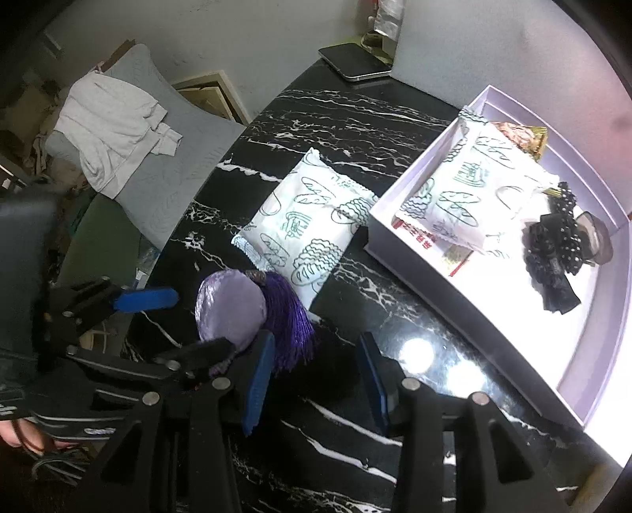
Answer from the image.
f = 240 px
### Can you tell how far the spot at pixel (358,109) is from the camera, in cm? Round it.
Close to 24 centimetres.

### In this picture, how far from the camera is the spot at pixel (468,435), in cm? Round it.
Its depth is about 5 centimetres.

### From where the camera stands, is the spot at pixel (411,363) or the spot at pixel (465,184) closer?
I'd say the spot at pixel (465,184).

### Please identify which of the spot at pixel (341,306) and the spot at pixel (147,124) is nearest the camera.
It's the spot at pixel (341,306).

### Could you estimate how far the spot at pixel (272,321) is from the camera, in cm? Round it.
17 centimetres from the camera.

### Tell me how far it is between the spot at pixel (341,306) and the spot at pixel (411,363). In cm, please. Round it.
About 7 centimetres.

